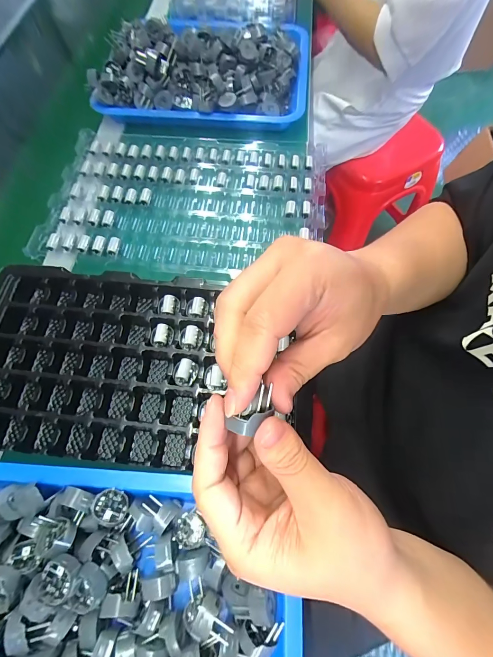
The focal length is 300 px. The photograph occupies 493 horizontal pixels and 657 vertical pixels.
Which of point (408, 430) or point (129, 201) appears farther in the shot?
point (129, 201)

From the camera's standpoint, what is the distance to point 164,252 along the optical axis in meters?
0.38

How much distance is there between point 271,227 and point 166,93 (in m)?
0.27

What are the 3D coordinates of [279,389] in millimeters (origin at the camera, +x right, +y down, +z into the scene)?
(18, 34, 167)

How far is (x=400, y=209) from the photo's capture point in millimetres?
1073

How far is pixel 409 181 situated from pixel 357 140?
0.660 feet

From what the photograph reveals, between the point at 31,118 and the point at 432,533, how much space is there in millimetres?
1731

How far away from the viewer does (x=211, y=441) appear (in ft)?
0.53

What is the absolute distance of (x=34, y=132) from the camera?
1.28 m

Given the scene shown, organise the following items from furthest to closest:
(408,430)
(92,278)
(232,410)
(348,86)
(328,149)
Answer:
(328,149) > (348,86) > (92,278) > (408,430) > (232,410)

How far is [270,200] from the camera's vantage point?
1.326ft

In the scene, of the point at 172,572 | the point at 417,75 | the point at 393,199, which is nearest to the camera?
the point at 172,572

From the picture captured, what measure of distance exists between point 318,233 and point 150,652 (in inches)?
16.73

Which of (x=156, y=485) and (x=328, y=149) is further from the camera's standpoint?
(x=328, y=149)

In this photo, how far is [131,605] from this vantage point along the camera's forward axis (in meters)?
0.23

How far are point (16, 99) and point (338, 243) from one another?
1.31 m

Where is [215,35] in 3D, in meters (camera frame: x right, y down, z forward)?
(-0.046, -0.437, 0.448)

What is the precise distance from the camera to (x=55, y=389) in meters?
0.32

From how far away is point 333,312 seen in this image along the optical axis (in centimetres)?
16.7

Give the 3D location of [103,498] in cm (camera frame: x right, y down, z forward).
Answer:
(-12.3, 14.6, 25.8)

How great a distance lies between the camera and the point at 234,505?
157mm

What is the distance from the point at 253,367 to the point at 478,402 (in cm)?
23.0
